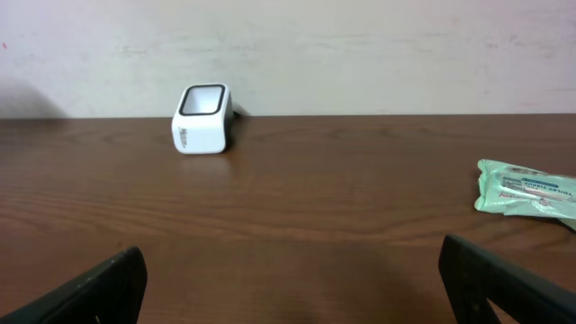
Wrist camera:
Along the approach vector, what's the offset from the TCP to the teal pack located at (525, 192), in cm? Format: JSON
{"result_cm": 20.9}
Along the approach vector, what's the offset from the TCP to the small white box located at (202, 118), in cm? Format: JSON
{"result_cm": 37.6}
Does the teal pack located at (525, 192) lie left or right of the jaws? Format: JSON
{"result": "right"}
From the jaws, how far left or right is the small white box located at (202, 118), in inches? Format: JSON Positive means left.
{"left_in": 5.2}
